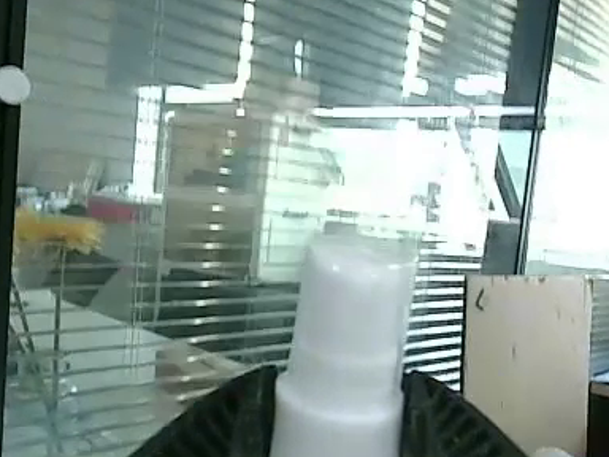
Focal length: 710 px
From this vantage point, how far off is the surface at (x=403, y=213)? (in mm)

About 1118 millimetres

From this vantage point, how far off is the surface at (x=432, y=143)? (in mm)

About 1152 millimetres

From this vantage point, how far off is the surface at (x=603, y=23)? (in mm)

About 1534 millimetres

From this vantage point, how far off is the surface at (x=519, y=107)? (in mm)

About 1338 millimetres

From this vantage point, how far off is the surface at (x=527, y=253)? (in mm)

About 1420 millimetres

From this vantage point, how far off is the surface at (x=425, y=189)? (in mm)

About 1153 millimetres

